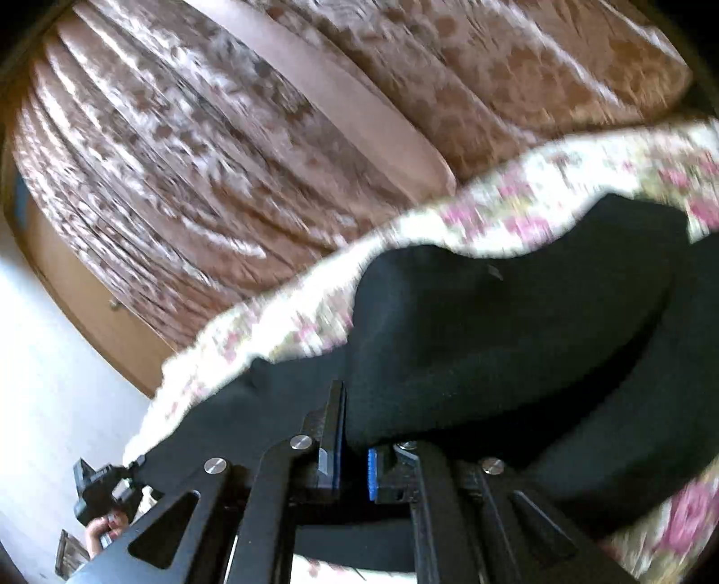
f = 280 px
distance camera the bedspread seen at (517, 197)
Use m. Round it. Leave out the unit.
0.32
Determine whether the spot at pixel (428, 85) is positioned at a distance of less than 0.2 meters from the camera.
Nope
